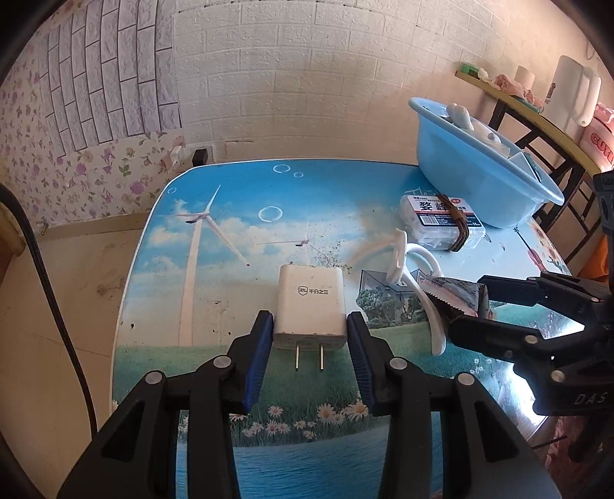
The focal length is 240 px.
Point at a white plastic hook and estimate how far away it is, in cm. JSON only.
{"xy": [397, 272], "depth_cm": 15.7}
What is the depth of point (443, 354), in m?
0.132
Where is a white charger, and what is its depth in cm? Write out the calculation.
Pixel: (310, 319)
Opposite edges: (276, 315), (345, 320)
Size in the image = √((345 - 276)² + (320 - 315)²) = 69 px
Actual size ≈ 3.4 cm
Depth = focal length · actual size / size in the image = 240 · 3.4 / 69 = 11.8 cm
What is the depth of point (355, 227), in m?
0.202
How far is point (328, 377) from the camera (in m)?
0.121
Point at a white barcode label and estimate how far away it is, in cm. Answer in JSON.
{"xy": [427, 220], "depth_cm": 17.9}
